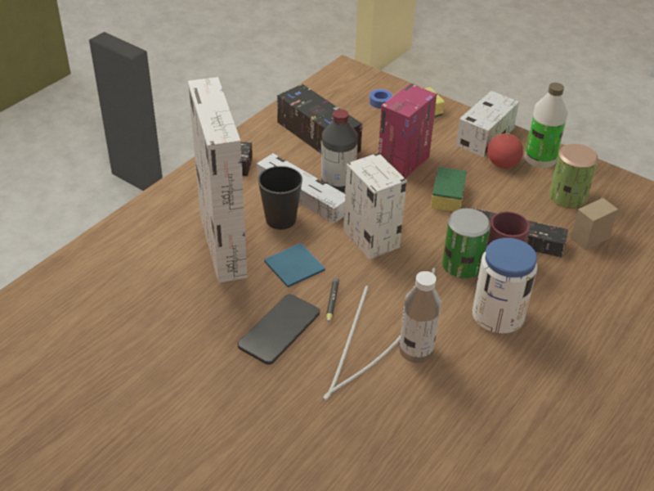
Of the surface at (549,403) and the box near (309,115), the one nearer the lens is the surface at (549,403).
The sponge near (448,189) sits 5.8 feet from the camera.
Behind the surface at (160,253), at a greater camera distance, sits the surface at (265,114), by 1.1 feet.
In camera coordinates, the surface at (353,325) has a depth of 5.1 feet.
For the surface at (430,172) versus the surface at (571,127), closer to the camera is the surface at (430,172).
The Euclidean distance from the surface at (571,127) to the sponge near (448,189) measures 6.8 feet.
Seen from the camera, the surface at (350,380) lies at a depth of 4.8 feet.
